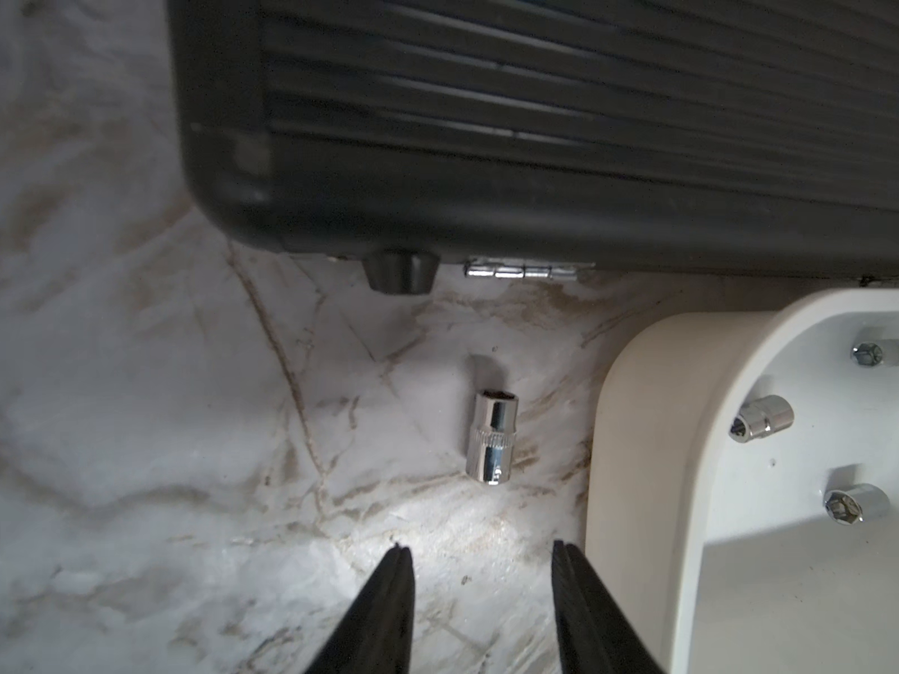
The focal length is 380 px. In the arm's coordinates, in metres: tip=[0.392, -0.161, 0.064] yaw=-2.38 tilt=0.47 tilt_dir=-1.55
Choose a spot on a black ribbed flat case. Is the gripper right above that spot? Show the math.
Black ribbed flat case: at (594, 146)
Going straight down, the gripper lands at: (441, 474)
Offset right in the image: about 0.017 m
Offset up in the image: about 0.090 m
Image right, in the arm's axes = (cos(yaw), sin(yaw)) = (cos(-2.38), sin(-2.38)) = (-0.724, -0.690)
Image up, in the arm's axes = (-sin(yaw), cos(yaw)) = (0.690, -0.724)
Move = offset right * image right + offset up * image up = 0.017 * (-0.724, -0.690) + 0.090 * (0.690, -0.724) = (0.050, -0.077) m
New position = tip + move = (0.392, -0.161) + (0.050, -0.077) = (0.442, -0.238) m
Length of the move = sqrt(0.050^2 + (-0.077)^2) = 0.092 m
Lined up (within 0.02 m)? 0.092 >= 0.02, so no
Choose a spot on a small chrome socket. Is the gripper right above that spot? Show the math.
Small chrome socket: at (492, 437)
Going straight down, the gripper lands at: (441, 474)
Offset right in the image: about 0.014 m
Offset up in the image: about 0.017 m
Image right, in the arm's axes = (cos(yaw), sin(yaw)) = (cos(-2.38), sin(-2.38)) = (-0.724, -0.690)
Image up, in the arm's axes = (-sin(yaw), cos(yaw)) = (0.690, -0.724)
Move = offset right * image right + offset up * image up = 0.014 * (-0.724, -0.690) + 0.017 * (0.690, -0.724) = (0.002, -0.022) m
New position = tip + move = (0.392, -0.161) + (0.002, -0.022) = (0.394, -0.183) m
Length of the move = sqrt(0.002^2 + (-0.022)^2) = 0.022 m
Lined up (within 0.02 m)? 0.022 >= 0.02, so no
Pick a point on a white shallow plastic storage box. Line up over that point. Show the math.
White shallow plastic storage box: at (641, 437)
Going straight down, the gripper lands at: (441, 474)
Offset right in the image: about 0.054 m
Offset up in the image: about 0.022 m
Image right, in the arm's axes = (cos(yaw), sin(yaw)) = (cos(-2.38), sin(-2.38)) = (-0.724, -0.690)
Image up, in the arm's axes = (-sin(yaw), cos(yaw)) = (0.690, -0.724)
Move = offset right * image right + offset up * image up = 0.054 * (-0.724, -0.690) + 0.022 * (0.690, -0.724) = (-0.024, -0.053) m
New position = tip + move = (0.392, -0.161) + (-0.024, -0.053) = (0.368, -0.214) m
Length of the move = sqrt((-0.024)^2 + (-0.053)^2) = 0.058 m
Lined up before the move (within 0.02 m)? 0.058 >= 0.02, so no
